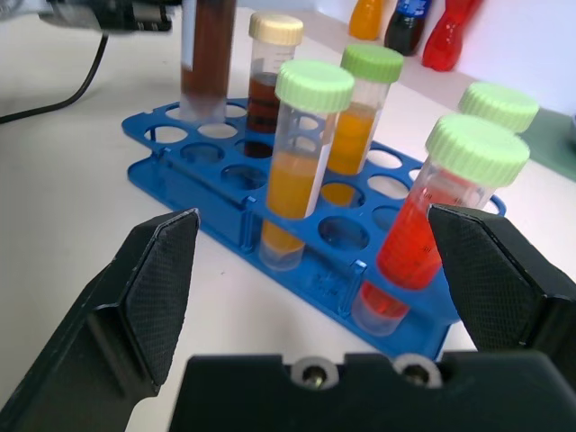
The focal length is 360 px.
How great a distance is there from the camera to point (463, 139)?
125mm

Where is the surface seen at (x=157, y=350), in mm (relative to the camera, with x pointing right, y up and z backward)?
(-26, -27, -70)

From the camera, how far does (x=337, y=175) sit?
239mm

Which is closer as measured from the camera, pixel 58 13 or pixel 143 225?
pixel 143 225

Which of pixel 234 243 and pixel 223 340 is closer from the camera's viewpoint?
pixel 223 340

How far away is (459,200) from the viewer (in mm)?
137

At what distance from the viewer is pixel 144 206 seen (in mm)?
252

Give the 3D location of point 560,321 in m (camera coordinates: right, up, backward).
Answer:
(0.047, -0.019, -0.061)

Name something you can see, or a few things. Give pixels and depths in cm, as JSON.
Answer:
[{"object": "pale cap", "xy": [276, 30], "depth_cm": 22.0}]

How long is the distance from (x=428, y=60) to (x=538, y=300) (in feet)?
2.285

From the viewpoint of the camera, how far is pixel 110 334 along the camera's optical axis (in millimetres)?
61

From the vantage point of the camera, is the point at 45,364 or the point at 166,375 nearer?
the point at 45,364

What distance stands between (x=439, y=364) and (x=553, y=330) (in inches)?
1.08

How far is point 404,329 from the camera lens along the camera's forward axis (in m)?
0.198

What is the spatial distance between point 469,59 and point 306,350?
658mm

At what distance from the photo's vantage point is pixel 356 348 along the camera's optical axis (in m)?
0.194

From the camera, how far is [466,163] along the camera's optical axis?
0.127 meters

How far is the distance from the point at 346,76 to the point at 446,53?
23.07 inches
